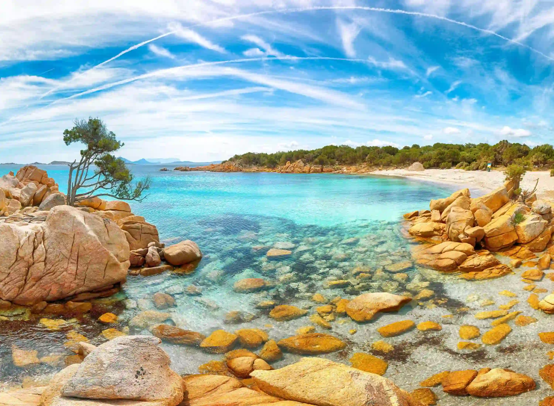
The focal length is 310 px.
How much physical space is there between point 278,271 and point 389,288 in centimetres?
560

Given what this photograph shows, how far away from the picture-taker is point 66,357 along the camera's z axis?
29.3 ft

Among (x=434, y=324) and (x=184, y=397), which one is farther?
(x=434, y=324)

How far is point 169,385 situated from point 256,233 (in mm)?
19177

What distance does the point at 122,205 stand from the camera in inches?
966

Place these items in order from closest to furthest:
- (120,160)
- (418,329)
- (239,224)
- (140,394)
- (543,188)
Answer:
(140,394) < (418,329) < (120,160) < (239,224) < (543,188)

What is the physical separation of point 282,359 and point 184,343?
3.27 meters

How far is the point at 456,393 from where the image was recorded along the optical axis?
7.54 m

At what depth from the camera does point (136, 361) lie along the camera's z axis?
5.93 m

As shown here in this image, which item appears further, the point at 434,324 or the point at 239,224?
the point at 239,224

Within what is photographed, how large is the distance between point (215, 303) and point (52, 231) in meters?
7.11

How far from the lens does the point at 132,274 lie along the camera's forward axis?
16094 millimetres

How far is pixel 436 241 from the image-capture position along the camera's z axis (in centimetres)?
2069

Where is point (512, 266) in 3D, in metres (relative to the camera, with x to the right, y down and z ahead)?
(11.40, 3.08, 15.13)

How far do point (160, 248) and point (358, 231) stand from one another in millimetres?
14915

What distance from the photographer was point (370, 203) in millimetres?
40281

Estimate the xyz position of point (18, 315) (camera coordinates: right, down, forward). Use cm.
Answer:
(-926, 405, 1120)

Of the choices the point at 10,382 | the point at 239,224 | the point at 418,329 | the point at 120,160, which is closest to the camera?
the point at 10,382

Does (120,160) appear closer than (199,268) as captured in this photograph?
No

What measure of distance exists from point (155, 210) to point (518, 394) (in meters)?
36.1

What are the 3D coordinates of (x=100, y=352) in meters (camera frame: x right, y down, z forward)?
(-3.24, 2.75, 5.73)

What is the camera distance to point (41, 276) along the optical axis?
1213cm

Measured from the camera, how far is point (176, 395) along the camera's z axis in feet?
19.3
